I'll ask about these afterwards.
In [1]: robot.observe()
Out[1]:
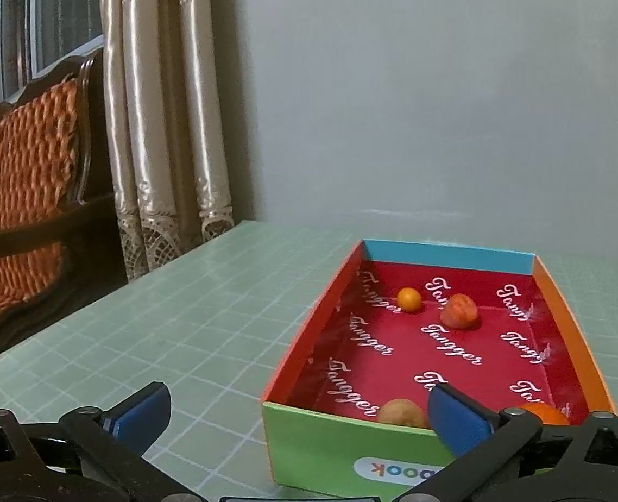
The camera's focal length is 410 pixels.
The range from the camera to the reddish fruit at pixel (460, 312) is 30.8 centimeters.
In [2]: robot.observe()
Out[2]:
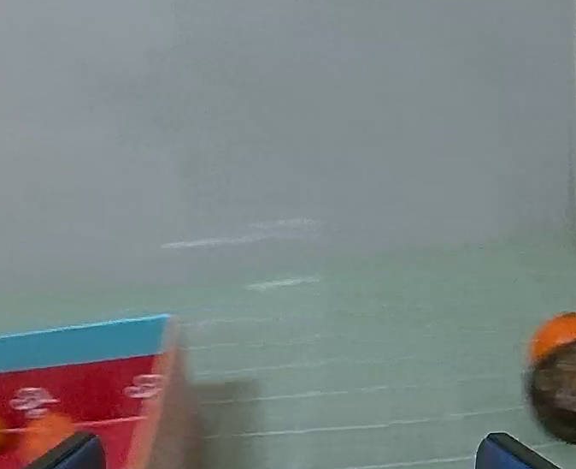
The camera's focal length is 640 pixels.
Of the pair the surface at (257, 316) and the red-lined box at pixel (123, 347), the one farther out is the surface at (257, 316).
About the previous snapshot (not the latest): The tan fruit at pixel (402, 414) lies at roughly 19.3 centimeters from the camera.
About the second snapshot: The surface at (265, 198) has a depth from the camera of 54.2 centimeters.
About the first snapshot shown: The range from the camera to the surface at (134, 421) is 9.6 centimeters.
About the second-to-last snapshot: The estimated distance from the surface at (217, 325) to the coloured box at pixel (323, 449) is 20.7 centimeters.
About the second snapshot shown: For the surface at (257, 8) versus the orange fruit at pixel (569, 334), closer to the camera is the orange fruit at pixel (569, 334).
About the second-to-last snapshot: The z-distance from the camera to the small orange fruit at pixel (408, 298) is 34.3 centimeters.
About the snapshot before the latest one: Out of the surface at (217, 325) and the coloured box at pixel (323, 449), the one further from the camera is the surface at (217, 325).
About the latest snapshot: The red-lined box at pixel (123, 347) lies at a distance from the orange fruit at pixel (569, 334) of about 21.5 centimeters.
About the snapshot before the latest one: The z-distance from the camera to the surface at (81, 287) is 70.0 centimeters.
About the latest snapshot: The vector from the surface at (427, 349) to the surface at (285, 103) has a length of 25.1 centimeters.
